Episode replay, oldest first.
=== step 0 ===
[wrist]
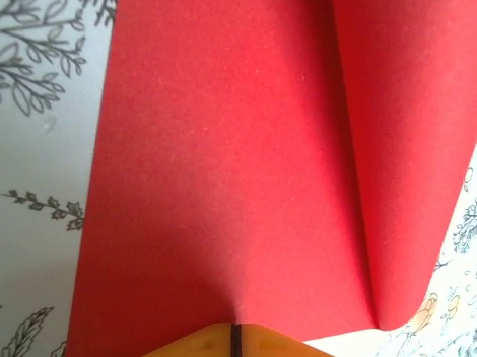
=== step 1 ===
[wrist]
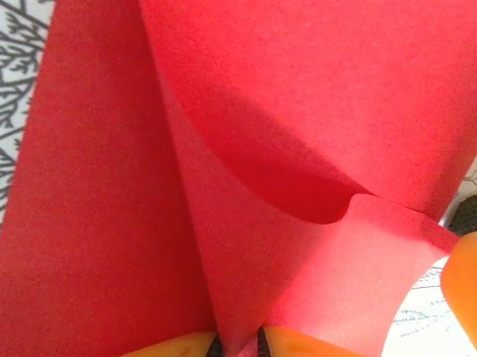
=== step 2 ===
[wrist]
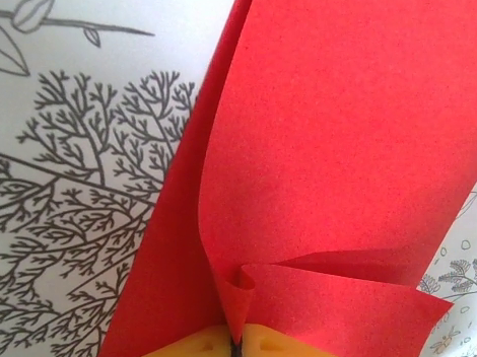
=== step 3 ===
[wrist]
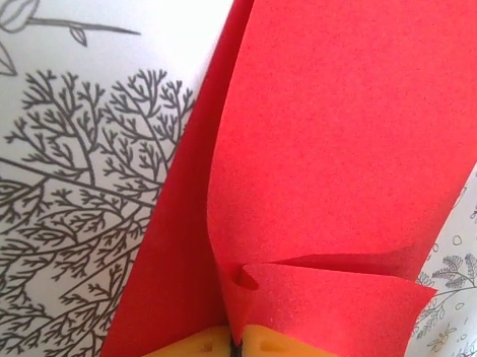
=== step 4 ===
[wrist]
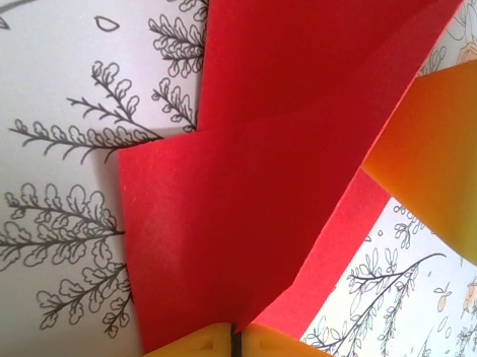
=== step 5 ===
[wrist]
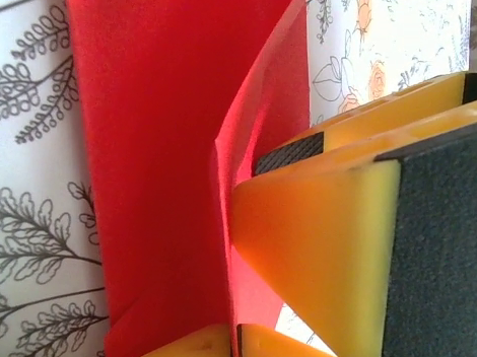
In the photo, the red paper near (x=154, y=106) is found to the left of the gripper.
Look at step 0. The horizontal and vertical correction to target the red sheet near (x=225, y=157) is 2 millimetres left and 45 millimetres up.
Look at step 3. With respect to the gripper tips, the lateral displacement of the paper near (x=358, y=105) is 27 millimetres right.
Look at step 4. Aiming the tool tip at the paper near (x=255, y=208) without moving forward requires 4 millimetres right and 33 millimetres up.
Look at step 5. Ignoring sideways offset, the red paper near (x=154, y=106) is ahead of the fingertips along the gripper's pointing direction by 10 millimetres.
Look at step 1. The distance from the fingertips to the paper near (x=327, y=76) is 63 millimetres.
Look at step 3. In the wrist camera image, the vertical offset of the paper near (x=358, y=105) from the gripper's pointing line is 52 millimetres up.
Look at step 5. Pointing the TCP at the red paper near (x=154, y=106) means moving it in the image up.
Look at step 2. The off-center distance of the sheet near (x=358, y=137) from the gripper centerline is 27 millimetres right.
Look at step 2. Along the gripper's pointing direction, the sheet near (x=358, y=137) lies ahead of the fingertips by 17 millimetres.
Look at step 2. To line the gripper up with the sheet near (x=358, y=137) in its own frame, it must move 45 millimetres up.
